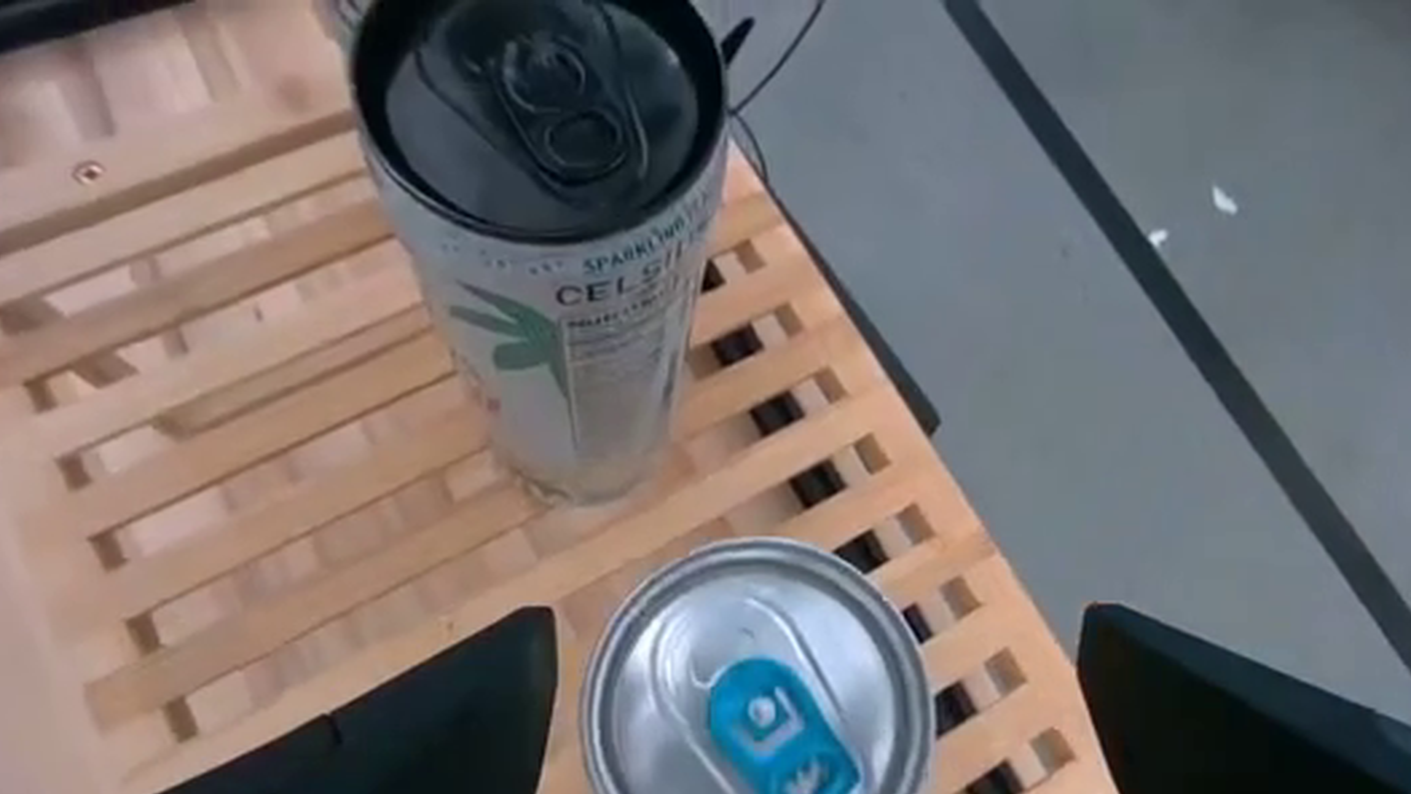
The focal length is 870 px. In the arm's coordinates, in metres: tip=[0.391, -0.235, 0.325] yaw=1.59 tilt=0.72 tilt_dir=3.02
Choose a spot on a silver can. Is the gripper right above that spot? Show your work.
Silver can: at (755, 722)
Spot straight below the gripper: (799, 661)
Offset right in the picture ≈ -0.006 m
Offset up in the picture ≈ -0.009 m
Picture right, in the arm's axes = (cos(yaw), sin(yaw)) = (cos(1.59), sin(1.59)) = (-0.019, 1.000)
Picture up, in the arm's axes = (-sin(yaw), cos(yaw)) = (-1.000, -0.019)
Move = offset right * picture right + offset up * picture up = -0.006 * (-0.019, 1.000) + (-0.009) * (-1.000, -0.019) = (0.009, -0.006) m
New position = tip + move = (0.391, -0.235) + (0.009, -0.006) = (0.400, -0.241) m
Length of the move = sqrt(0.009^2 + (-0.006)^2) = 0.011 m
Lined up (within 0.02 m)? 0.011 < 0.02, so yes
